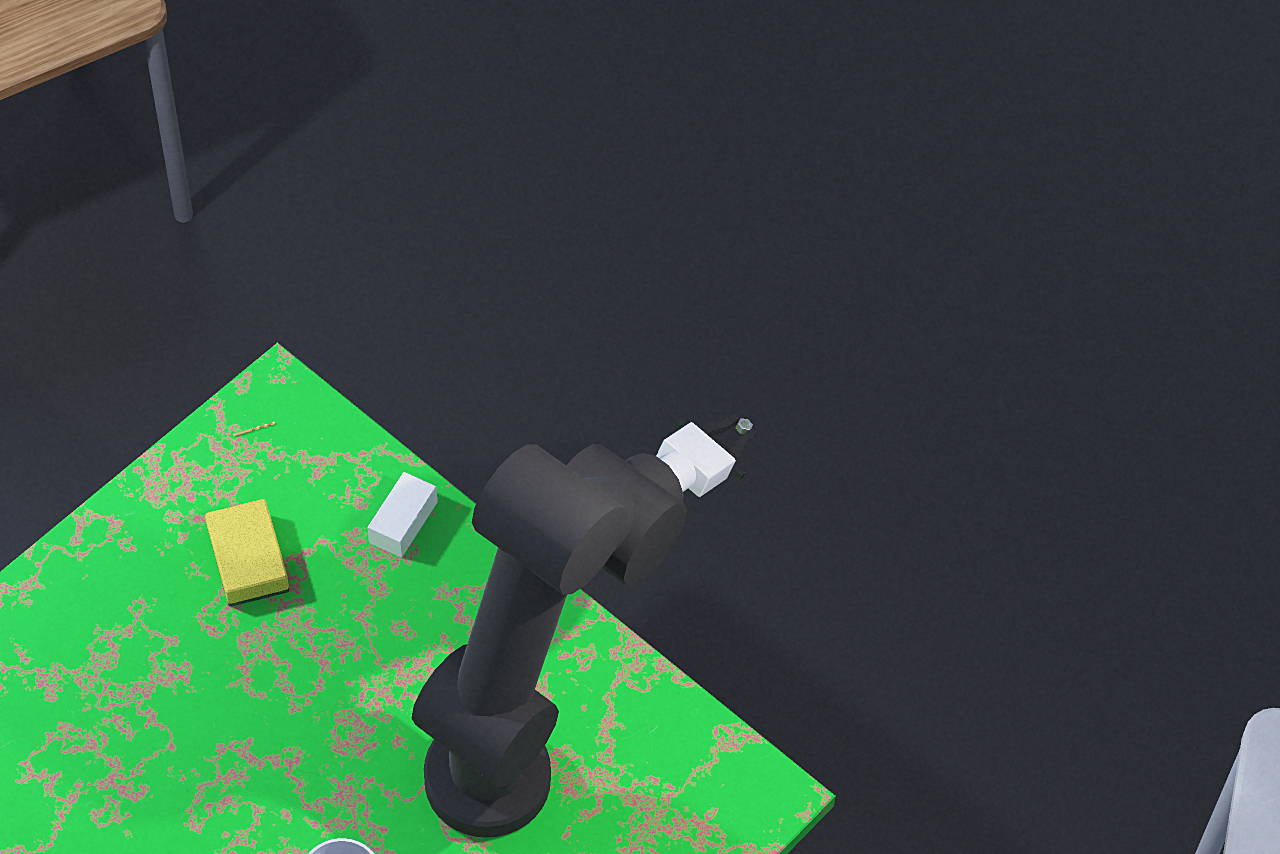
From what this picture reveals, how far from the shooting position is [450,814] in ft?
10.712

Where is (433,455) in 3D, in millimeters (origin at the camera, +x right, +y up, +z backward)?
(-296, -41, -4286)

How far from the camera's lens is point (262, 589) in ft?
11.234

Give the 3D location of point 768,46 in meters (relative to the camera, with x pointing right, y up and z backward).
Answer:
(0.202, 0.599, -4.716)

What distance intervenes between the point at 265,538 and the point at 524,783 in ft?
1.419

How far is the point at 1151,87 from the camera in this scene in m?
4.691

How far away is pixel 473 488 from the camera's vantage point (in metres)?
4.258

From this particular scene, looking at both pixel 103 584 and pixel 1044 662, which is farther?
pixel 1044 662

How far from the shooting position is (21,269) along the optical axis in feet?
14.582

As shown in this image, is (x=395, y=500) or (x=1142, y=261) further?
(x=1142, y=261)

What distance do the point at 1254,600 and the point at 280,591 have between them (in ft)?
4.849

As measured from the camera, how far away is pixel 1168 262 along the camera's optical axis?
4.507 metres

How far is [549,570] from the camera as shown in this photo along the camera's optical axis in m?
2.966

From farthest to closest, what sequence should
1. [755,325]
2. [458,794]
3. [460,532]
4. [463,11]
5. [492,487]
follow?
[463,11] > [755,325] > [460,532] > [458,794] > [492,487]

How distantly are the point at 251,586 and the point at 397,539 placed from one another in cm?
17.5

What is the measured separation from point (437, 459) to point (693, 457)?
1.078 metres

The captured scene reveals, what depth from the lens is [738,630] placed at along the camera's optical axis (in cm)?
414.3
